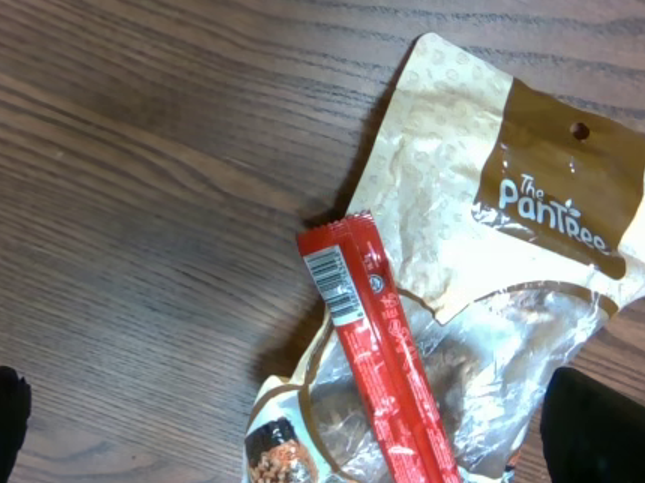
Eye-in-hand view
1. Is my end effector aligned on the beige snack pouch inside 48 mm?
no
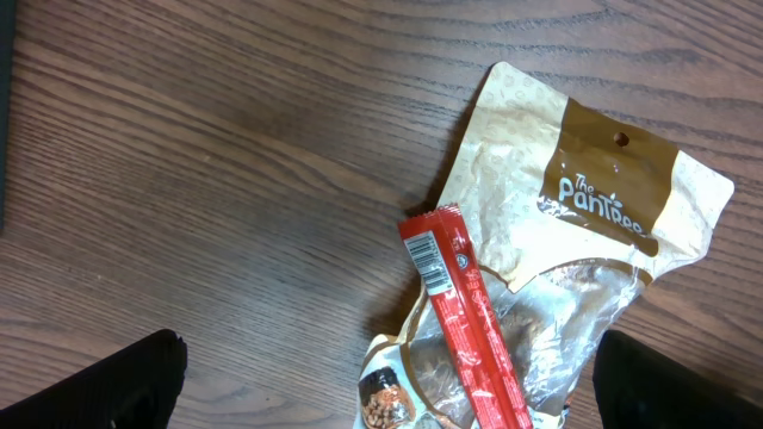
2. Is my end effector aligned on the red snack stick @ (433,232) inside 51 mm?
yes
